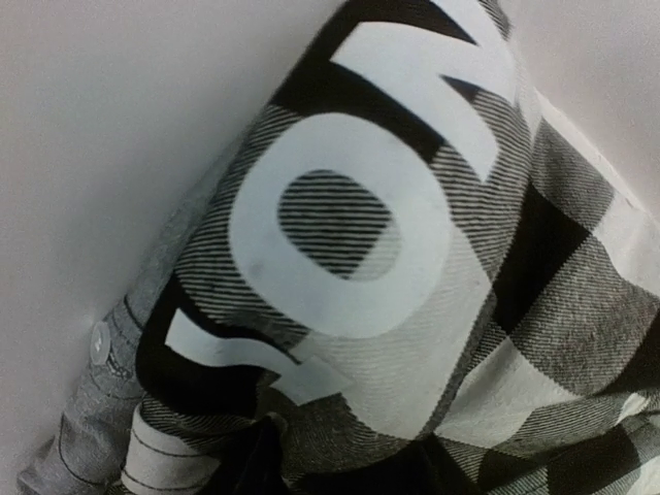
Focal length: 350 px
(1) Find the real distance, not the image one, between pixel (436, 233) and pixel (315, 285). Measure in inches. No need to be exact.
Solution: 1 in
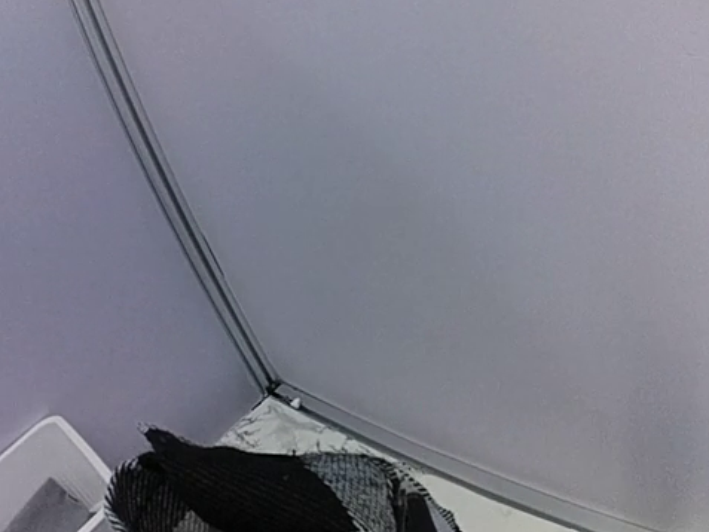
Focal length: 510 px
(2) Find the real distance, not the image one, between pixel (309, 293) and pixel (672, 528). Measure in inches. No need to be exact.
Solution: 18 in
